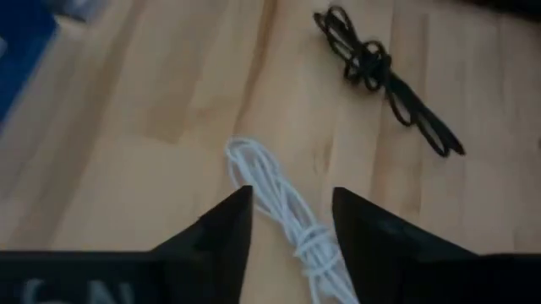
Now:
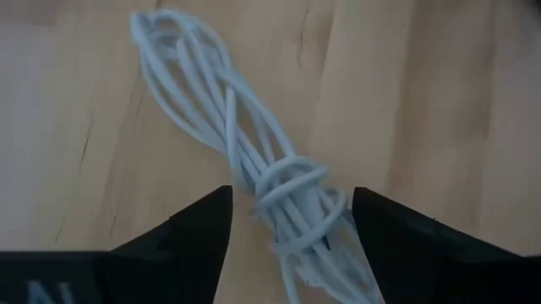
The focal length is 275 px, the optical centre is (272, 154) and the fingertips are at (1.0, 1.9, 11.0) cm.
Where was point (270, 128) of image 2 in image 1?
[304, 210]
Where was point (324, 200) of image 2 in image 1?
[333, 247]
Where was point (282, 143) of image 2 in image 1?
[313, 219]
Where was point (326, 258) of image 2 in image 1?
[335, 278]
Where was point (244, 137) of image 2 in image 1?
[294, 215]
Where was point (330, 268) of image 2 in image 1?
[337, 283]
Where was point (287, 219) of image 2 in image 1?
[314, 257]
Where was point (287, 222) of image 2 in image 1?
[314, 259]
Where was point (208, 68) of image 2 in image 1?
[272, 176]
